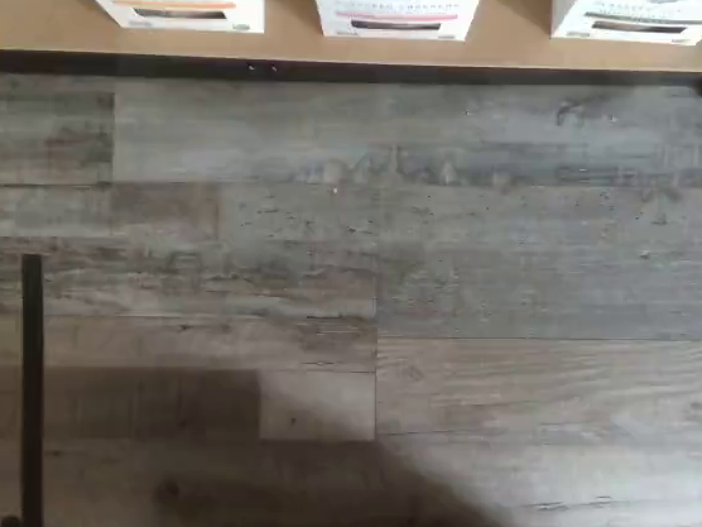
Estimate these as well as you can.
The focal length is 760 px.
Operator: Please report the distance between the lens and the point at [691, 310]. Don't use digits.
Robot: seventy centimetres
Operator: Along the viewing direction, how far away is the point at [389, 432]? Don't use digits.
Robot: seventy centimetres
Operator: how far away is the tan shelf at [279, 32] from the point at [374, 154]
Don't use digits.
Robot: fourteen centimetres
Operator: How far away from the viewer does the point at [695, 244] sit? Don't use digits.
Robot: seventy centimetres
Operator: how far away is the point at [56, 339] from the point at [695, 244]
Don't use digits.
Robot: sixty centimetres
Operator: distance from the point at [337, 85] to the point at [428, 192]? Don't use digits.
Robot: thirteen centimetres
